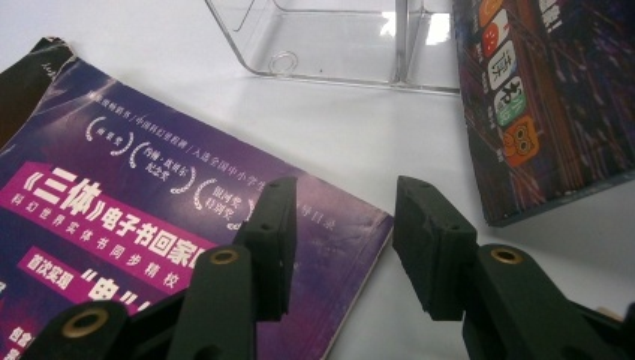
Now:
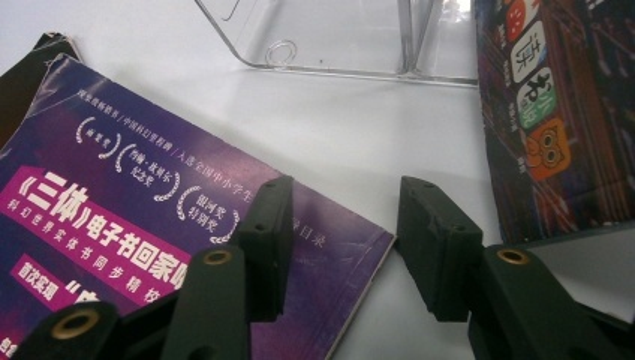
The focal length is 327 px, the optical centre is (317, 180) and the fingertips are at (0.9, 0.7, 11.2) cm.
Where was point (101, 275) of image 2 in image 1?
[118, 263]
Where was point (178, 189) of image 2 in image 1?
[195, 182]
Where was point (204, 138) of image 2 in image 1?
[218, 137]
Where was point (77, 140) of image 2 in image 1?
[87, 138]
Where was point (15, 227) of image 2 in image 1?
[20, 221]
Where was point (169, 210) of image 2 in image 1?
[187, 201]
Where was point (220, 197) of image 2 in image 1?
[236, 188]
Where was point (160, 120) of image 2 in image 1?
[174, 121]
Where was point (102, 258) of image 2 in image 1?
[119, 248]
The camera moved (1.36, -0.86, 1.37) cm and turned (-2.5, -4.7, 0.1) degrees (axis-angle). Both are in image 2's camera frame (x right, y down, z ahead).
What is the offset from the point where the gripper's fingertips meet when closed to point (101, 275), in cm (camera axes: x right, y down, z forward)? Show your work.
Match in image 1: (118, 263)
Lens distortion: small
Corrected for the turn = (118, 263) rotated by (2.5, 4.7, -0.1) degrees = (155, 245)
Disparity in x = 155 - 101 = 54 px
Pixels from centre = 155 - 317 = -162 px
Depth = (focal length · move right - pixels from centre · move ahead) / disparity = (327 · 1.36 - (-162) · 1.37) / 54 = (444.72 - (-221.94)) / 54 = 666.66 / 54 = 12.3 cm
Right of the camera = (x - centre x) · depth / focal length = (101 - 317) · 12.3 / 327 = -8.1 cm
Down from the camera = (y - centre y) · depth / focal length = (275 - 180) · 12.3 / 327 = 3.6 cm
From the fingertips = (right, down, depth) - fingertips = (-8.1, 3.6, 12.3) - (0.9, 0.7, 11.2) = (-9.0, 2.9, 1.1) cm
Between the fingers? no
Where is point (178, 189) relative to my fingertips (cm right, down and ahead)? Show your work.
Match in image 1: (195, 182)
Lens distortion: small
Corrected for the turn = (195, 182) rotated by (2.5, 4.7, -0.1) degrees = (225, 168)
Disparity in x = 225 - 178 = 47 px
Pixels from centre = 225 - 317 = -92 px
Depth = (focal length · move right - pixels from centre · move ahead) / disparity = (327 · 1.36 - (-92) · 1.37) / 47 = (444.72 - (-126.04)) / 47 = 570.76 / 47 = 12.1 cm
Right of the camera = (x - centre x) · depth / focal length = (178 - 317) · 12.1 / 327 = -5.1 cm
Down from the camera = (y - centre y) · depth / focal length = (189 - 180) · 12.1 / 327 = 0.3 cm
From the fingertips = (right, down, depth) - fingertips = (-5.1, 0.3, 12.1) - (0.9, 0.7, 11.2) = (-6.0, -0.4, 0.9) cm
Between the fingers? no
